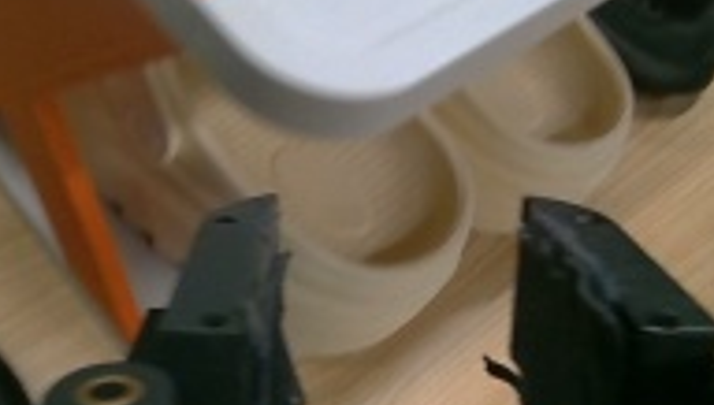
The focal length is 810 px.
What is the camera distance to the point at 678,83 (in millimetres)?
394

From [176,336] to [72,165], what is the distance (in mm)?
158

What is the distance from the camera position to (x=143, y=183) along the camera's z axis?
0.254 m

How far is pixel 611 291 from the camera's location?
8.3cm

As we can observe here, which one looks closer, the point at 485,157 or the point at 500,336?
the point at 485,157

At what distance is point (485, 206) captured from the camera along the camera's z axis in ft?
0.985

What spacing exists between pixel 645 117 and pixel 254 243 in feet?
1.122

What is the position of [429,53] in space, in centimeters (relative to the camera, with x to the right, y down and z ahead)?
(1.2, -2.4, 13.6)

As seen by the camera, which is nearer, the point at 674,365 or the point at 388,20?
the point at 674,365

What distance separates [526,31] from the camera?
0.495 feet

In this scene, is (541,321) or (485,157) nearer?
(541,321)

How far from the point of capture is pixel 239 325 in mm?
77

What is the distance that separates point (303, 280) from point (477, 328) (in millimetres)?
100

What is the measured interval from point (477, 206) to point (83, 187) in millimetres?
143

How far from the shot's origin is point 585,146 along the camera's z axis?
0.285 metres

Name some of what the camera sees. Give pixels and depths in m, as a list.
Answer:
- sandal (682, 13): 0.414 m

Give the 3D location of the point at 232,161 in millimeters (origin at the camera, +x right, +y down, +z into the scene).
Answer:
(-40, -13, 260)

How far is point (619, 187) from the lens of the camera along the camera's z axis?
0.370 meters
